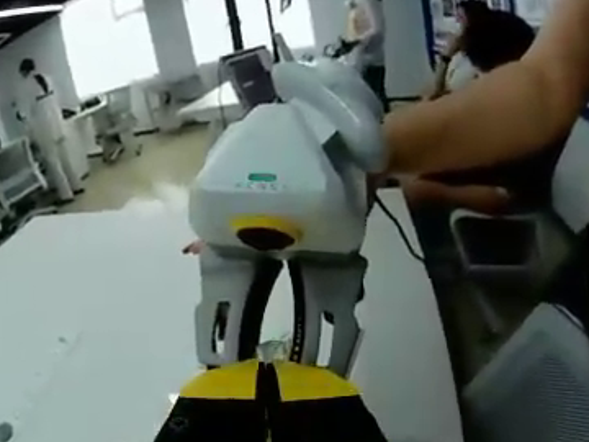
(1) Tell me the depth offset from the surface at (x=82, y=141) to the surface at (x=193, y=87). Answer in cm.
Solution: 62.4
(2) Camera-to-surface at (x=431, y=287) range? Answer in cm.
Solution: 50.7
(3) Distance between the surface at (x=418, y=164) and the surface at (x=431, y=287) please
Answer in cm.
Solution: 30.6
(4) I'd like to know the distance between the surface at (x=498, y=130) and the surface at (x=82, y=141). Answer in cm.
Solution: 475.2
